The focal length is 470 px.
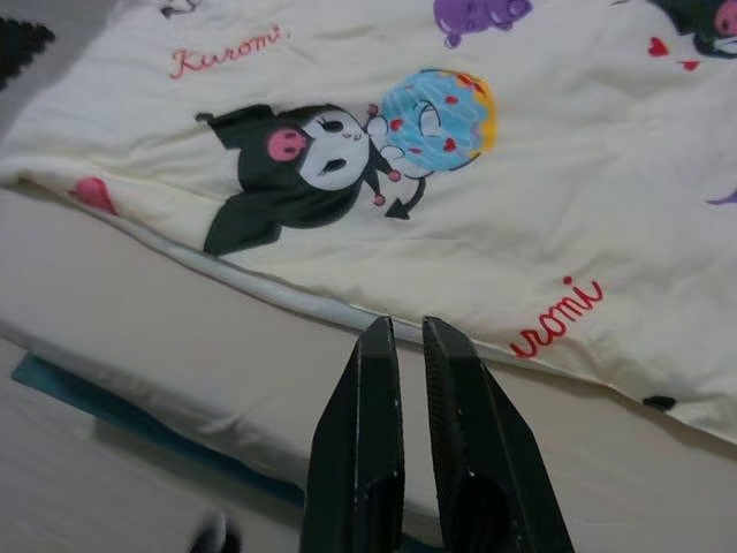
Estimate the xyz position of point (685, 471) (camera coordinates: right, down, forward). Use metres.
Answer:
(0.204, 0.123, 0.302)

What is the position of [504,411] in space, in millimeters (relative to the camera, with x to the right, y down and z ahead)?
(23, 22, 78)

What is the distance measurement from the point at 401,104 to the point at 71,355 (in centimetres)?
36.3

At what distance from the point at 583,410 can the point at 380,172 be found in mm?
236

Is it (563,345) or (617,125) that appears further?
(617,125)

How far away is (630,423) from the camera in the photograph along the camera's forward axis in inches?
12.43

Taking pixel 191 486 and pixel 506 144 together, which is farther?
pixel 191 486

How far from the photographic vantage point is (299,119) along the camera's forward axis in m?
0.430

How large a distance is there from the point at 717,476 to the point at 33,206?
2.028 ft

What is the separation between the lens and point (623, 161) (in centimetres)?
35.3

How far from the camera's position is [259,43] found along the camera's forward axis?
19.45 inches

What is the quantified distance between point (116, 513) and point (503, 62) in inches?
35.29

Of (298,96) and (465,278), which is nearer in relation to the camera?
(465,278)

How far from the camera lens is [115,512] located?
0.810m

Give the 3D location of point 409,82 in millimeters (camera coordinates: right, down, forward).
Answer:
(39, -179, 428)

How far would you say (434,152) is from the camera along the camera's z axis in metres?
0.391

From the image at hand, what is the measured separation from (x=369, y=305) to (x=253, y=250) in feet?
0.367

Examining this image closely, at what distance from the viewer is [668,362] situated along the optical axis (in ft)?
0.957

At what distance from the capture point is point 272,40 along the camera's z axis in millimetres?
493

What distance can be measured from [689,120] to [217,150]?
15.33 inches

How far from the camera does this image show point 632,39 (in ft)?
1.332

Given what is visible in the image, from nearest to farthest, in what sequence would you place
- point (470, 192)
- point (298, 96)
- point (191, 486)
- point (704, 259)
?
point (704, 259) < point (470, 192) < point (298, 96) < point (191, 486)

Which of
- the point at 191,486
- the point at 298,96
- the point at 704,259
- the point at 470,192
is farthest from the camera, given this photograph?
the point at 191,486
